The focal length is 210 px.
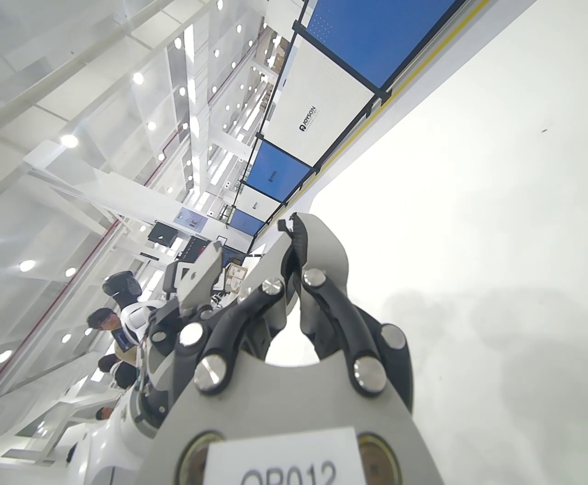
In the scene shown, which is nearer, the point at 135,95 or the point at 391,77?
the point at 391,77

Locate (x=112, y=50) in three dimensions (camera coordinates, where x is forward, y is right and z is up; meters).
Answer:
(2.832, -2.706, 2.477)

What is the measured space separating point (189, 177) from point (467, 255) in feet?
20.684

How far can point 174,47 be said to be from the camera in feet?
12.137

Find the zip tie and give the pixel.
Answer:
[281, 224]

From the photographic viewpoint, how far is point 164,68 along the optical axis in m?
3.718

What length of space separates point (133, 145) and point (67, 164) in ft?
4.545

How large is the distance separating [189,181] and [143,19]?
310.8 centimetres

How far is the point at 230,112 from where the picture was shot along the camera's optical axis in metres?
5.323

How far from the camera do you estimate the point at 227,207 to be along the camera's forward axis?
5269mm

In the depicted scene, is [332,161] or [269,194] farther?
[269,194]

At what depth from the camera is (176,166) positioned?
5050mm

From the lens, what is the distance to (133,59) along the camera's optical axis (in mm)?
2919

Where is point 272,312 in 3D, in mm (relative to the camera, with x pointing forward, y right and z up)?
(84, -14, -35)

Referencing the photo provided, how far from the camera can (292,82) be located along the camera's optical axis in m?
1.953

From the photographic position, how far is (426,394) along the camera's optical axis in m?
0.183

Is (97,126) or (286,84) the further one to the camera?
(97,126)

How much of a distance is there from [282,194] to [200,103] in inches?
127.85
